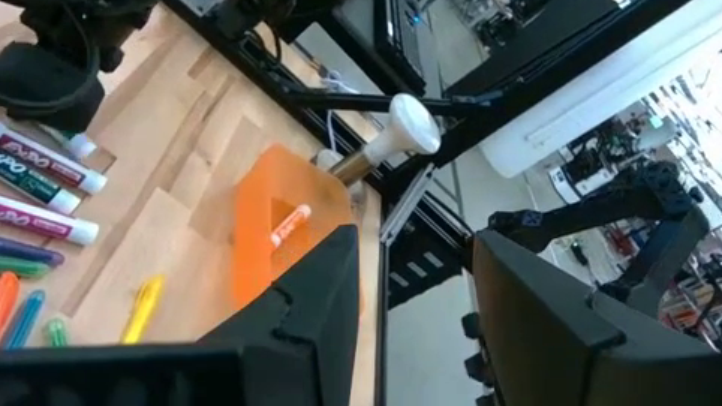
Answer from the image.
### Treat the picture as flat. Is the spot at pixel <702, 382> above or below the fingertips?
below

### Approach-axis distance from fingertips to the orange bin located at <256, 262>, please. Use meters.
0.309 meters

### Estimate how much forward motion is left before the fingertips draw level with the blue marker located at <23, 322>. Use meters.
0.157 meters

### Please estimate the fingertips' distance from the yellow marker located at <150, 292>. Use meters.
0.350 meters

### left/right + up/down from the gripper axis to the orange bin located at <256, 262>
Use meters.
left: 0.128 meters and down: 0.190 meters

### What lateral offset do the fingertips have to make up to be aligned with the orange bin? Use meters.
left: 0.128 meters

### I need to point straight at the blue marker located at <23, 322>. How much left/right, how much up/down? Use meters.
left: 0.237 meters and down: 0.143 meters

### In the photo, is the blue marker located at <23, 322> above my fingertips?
no

